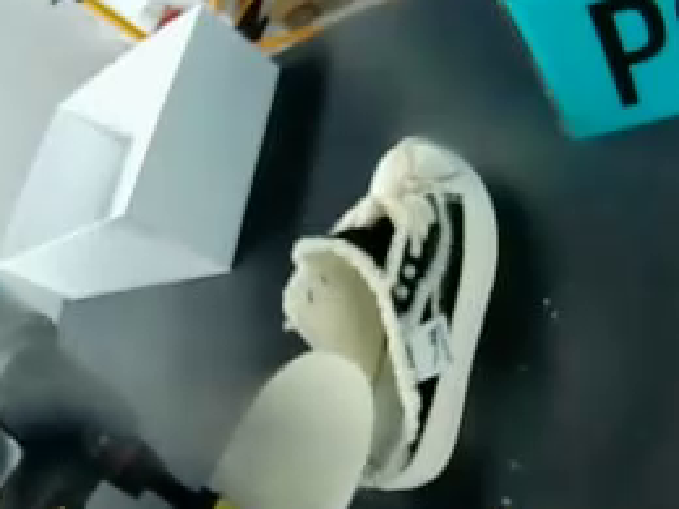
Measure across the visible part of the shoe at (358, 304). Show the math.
Real span ~ 13.6 cm
Endpoints: (284, 287), (478, 332)
Span in the image = sqrt((478 - 284)**2 + (332 - 287)**2) = 199 px
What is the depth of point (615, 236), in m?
0.325
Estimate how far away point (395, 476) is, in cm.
34.0
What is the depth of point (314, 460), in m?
0.320
